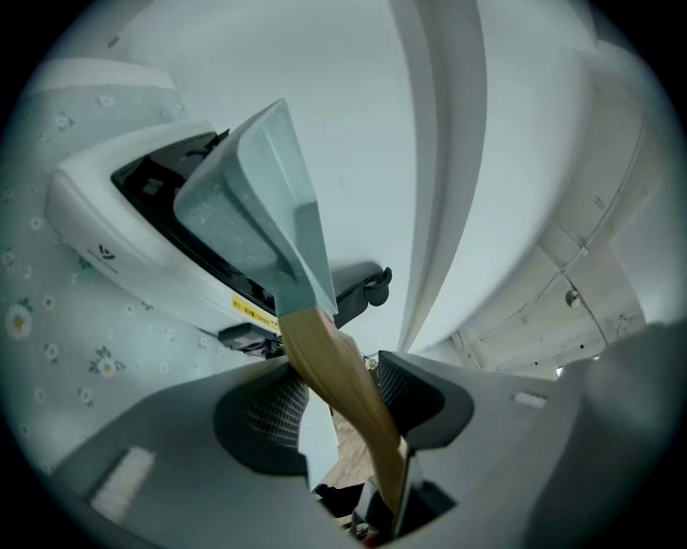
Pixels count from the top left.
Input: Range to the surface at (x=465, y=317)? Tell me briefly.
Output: Maybe 2.38 metres.
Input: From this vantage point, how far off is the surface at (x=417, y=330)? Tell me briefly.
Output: 1.78 metres from the camera.
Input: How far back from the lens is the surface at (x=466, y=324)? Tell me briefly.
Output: About 2.96 metres from the camera.
